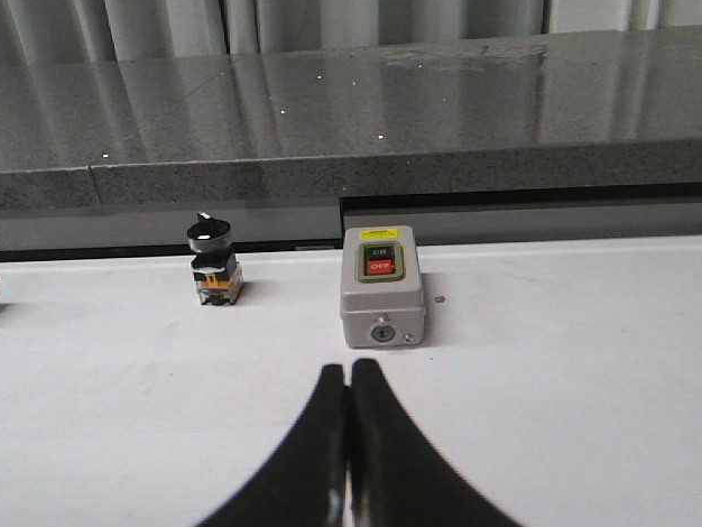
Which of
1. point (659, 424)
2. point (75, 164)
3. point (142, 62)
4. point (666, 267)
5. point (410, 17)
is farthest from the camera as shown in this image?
point (410, 17)

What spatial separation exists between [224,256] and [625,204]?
0.354 metres

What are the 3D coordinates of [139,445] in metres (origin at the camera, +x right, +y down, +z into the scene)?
(-0.126, 0.109, 0.334)

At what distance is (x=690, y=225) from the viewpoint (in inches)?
19.88

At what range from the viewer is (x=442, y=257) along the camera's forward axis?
19.81 inches

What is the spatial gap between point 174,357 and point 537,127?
1.221 ft

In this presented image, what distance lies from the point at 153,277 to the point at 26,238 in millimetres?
151

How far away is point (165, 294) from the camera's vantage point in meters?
0.481

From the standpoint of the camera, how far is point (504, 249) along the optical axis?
1.664 ft

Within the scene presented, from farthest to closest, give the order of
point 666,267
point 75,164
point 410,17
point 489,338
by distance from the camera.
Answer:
point 410,17
point 75,164
point 666,267
point 489,338

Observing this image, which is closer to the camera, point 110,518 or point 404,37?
point 110,518

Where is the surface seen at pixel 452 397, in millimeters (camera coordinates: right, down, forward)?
(64, 84, 350)

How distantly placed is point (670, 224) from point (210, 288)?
41.1 cm

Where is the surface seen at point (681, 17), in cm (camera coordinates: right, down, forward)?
(57.9, -43.2, 96.9)

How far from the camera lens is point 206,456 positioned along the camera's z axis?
32.4 cm

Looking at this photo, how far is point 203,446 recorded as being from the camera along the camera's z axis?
1.086 feet

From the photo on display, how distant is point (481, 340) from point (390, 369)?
0.071 metres

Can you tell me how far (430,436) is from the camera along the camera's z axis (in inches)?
12.79

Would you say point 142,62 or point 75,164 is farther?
point 142,62

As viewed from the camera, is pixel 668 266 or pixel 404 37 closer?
pixel 668 266

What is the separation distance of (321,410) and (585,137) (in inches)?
17.89

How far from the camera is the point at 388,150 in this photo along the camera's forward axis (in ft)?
1.577

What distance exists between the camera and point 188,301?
0.470 metres
